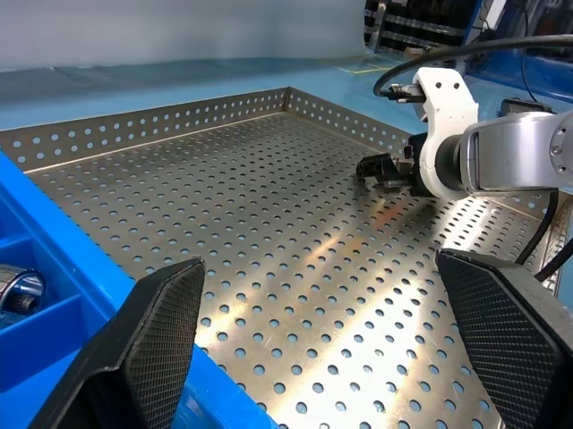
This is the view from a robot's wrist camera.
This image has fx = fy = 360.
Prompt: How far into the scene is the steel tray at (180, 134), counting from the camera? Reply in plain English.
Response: Along the camera's viewing axis, the steel tray at (180, 134) is 436 millimeters out.

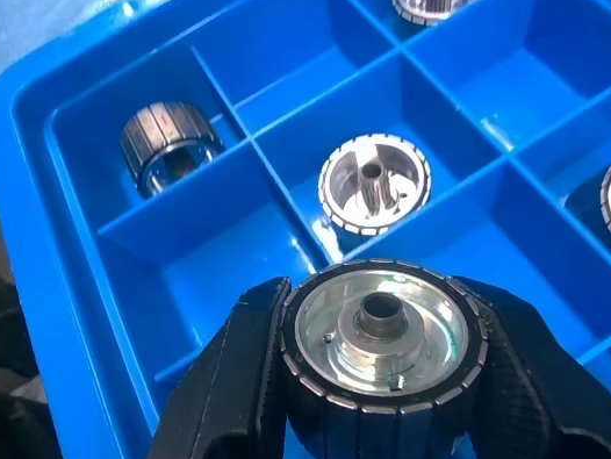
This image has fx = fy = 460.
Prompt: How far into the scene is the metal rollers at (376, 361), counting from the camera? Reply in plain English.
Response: Along the camera's viewing axis, the metal rollers at (376, 361) is 72 millimeters out.

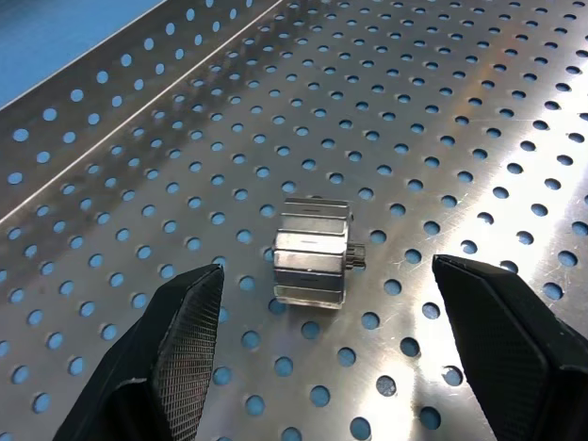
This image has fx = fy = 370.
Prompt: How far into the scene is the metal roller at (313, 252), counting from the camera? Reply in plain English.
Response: Along the camera's viewing axis, the metal roller at (313, 252) is 126 millimeters out.

